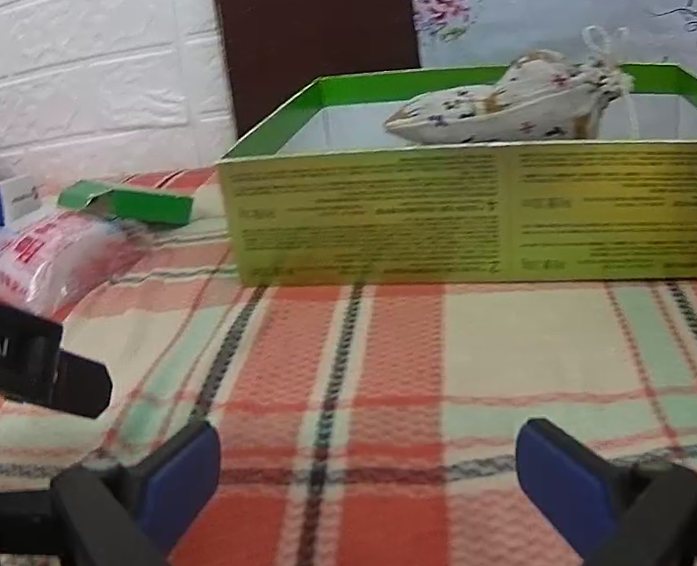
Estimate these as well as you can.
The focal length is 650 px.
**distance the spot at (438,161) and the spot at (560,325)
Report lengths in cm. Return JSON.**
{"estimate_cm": 8.8}

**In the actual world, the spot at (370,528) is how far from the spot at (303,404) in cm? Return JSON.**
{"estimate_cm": 6.7}

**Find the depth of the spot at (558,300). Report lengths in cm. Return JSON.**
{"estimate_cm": 28.5}

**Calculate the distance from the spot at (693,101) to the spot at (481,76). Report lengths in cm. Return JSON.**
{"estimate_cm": 15.3}

